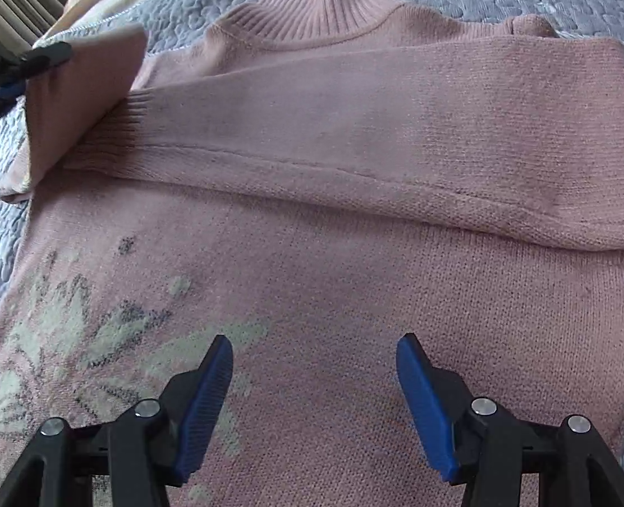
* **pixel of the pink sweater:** [370, 228]
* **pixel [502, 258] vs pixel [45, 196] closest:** pixel [502, 258]
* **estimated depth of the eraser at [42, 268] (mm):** no eraser in view
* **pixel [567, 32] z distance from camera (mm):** 172
